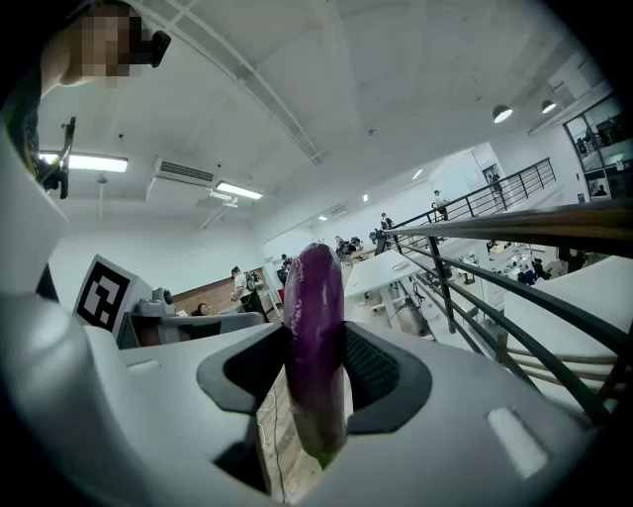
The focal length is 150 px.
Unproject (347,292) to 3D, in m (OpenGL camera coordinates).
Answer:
(0.248, -0.330, -1.176)

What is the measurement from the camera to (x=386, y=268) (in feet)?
4.223

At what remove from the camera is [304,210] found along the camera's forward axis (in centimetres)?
418.6

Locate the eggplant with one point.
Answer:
[316, 348]

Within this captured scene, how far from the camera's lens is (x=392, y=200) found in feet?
24.574

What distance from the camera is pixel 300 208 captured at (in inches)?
165.54

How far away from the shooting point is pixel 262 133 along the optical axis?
7.072 feet

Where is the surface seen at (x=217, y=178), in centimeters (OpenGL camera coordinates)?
(-201.0, 147.2, -251.0)

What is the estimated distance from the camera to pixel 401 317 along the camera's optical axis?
166.5 cm

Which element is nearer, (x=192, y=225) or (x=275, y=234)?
(x=192, y=225)

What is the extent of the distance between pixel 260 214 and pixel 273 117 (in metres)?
3.122

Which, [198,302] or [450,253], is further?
[450,253]

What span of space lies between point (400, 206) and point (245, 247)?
7.750 meters

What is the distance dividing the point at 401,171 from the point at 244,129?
3.614m

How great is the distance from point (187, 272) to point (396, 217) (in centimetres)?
896.3

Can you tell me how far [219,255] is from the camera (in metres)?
3.385

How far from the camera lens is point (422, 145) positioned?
2.908 metres

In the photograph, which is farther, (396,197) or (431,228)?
(396,197)
